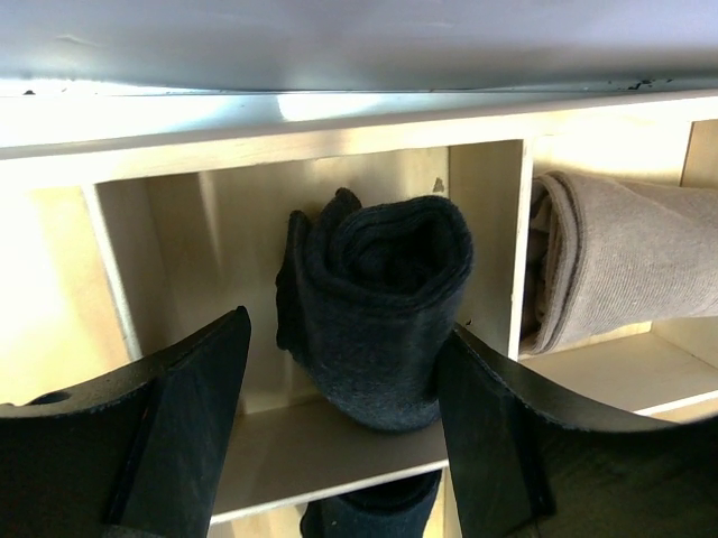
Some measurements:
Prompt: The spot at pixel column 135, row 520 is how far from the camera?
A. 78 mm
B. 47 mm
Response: A.

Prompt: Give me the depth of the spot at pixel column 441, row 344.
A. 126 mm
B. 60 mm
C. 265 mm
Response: A.

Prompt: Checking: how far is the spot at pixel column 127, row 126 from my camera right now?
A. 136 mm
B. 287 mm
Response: A.

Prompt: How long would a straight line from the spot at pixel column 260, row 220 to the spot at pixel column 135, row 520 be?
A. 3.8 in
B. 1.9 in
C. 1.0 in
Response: A.

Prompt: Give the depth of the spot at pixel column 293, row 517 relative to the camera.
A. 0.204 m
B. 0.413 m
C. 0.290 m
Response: A.

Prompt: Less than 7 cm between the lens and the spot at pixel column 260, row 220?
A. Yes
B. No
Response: B.

